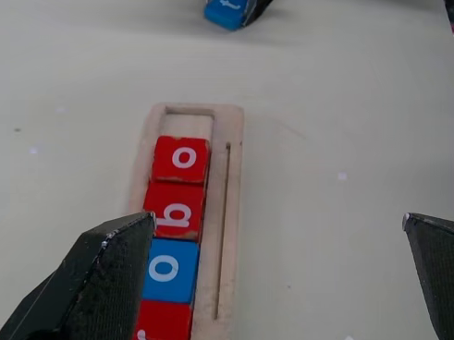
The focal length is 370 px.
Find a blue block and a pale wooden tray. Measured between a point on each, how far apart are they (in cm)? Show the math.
Blue block: at (171, 269), depth ≈ 17.5 cm
Pale wooden tray: at (216, 124), depth ≈ 23.0 cm
Offset in the image plane ≈ 8.3 cm
Depth offset = 23.0 - 17.5 = 5.5 cm
Distance = sqrt(offset in the image plane^2 + depth offset^2) = sqrt(8.3^2 + 5.5^2) = 10.0 cm
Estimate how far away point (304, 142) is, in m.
0.229
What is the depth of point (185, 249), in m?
0.181
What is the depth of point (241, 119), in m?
0.232
